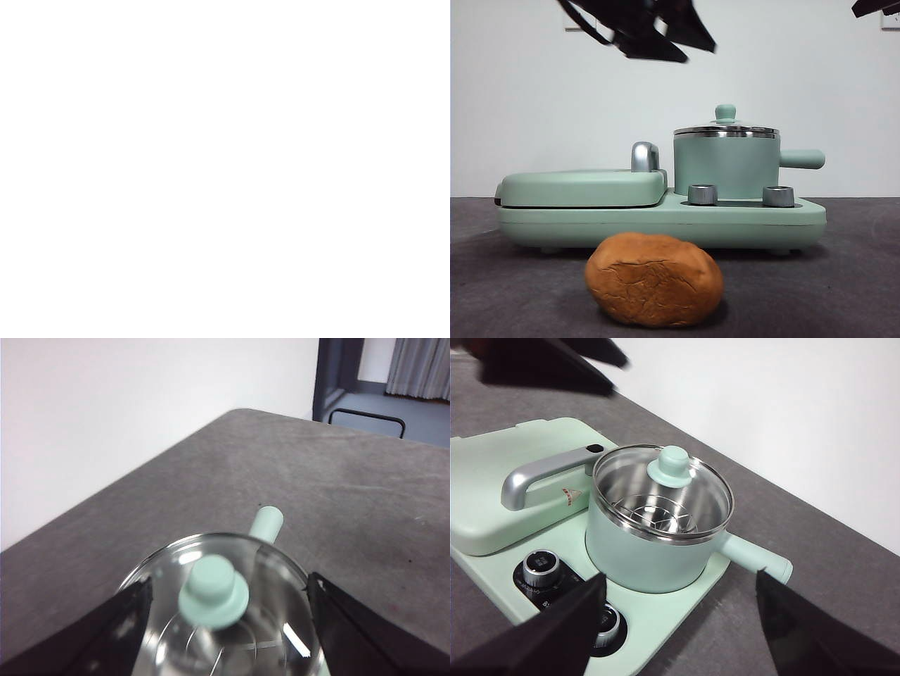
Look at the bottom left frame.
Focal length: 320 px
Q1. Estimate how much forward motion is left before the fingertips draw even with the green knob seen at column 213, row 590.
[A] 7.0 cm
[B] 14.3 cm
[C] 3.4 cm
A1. A

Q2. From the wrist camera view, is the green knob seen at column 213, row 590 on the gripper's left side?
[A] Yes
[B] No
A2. A

